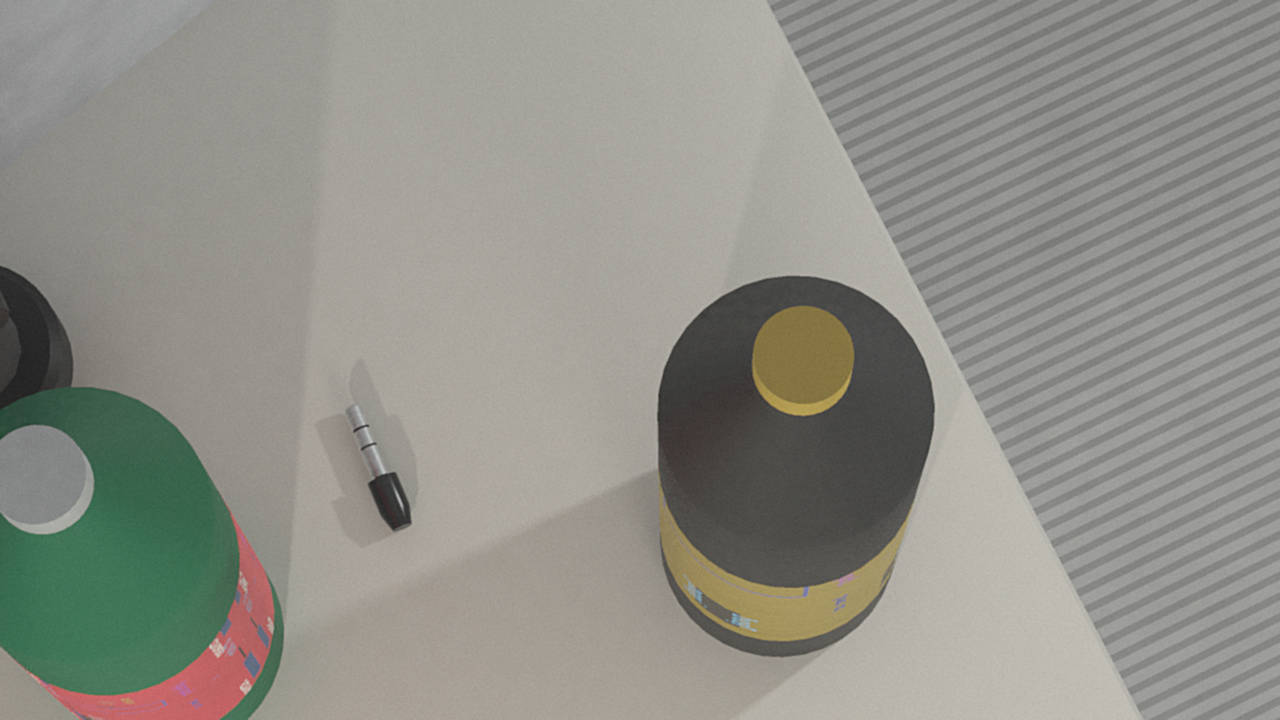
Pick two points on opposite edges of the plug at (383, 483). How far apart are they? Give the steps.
Physical size ≈ 5.1 cm
Endpoints: (351, 405), (402, 528)
Size in pixels = sqrt((402 - 351)^2 + (528 - 405)^2) = 133 px
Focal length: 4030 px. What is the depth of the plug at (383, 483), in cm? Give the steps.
Distance from the camera = focal length * physical size / size in pixels = 4030 * 5.1 / 133 = 154.5 cm
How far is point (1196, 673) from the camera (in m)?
2.30
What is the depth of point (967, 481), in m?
1.50
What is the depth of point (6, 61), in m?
1.45
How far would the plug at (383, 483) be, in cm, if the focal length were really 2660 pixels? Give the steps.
Distance from the camera = focal length * physical size / size in pixels = 2660 * 5.1 / 133 = 102.0 cm
